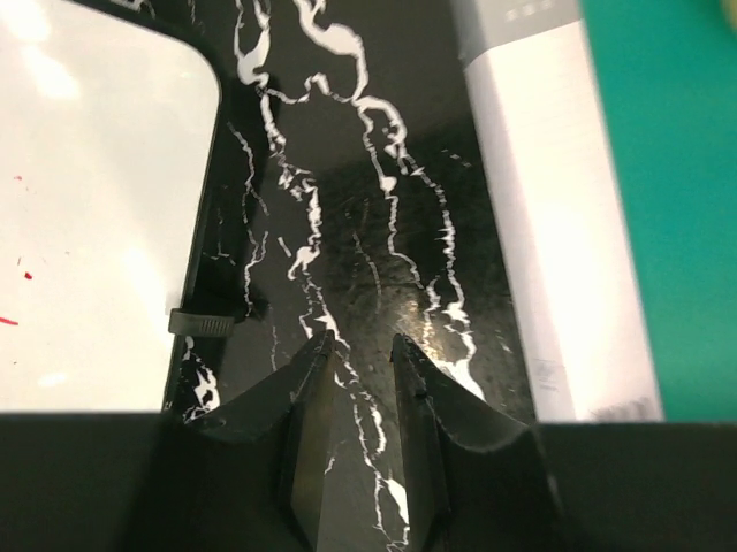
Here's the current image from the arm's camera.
(1) how far apart pixel 491,342 and pixel 441,131
A. 0.011 m
B. 0.101 m
C. 0.048 m
D. 0.023 m
Solution: B
(2) how about pixel 441,131, is it farther than 0.1 m from the camera
A. No
B. Yes
Solution: B
(3) I'm wondering how far pixel 23,285 is from pixel 28,399.
A. 0.058 m
B. 0.032 m
Solution: A
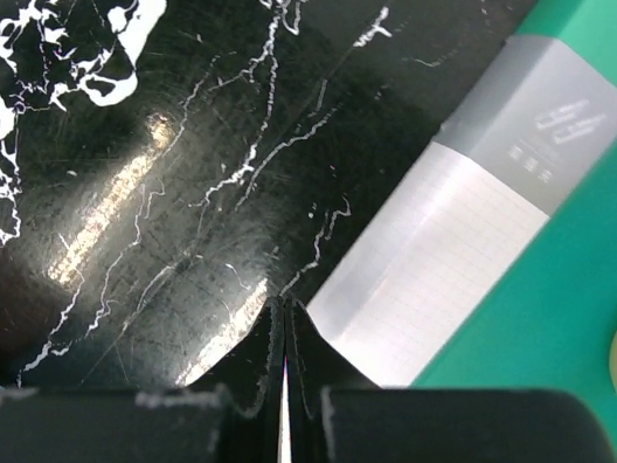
(4) how far apart pixel 85,103 and pixel 452,297
A. 0.332 m
B. 0.719 m
C. 1.557 m
D. 0.153 m
Solution: D
(5) how about pixel 485,105, is it farther than 0.24 m from the camera
A. Yes
B. No
Solution: B
(6) I'm wondering how far pixel 404,179 is from pixel 318,188.
A. 0.017 m
B. 0.009 m
C. 0.059 m
D. 0.031 m
Solution: D
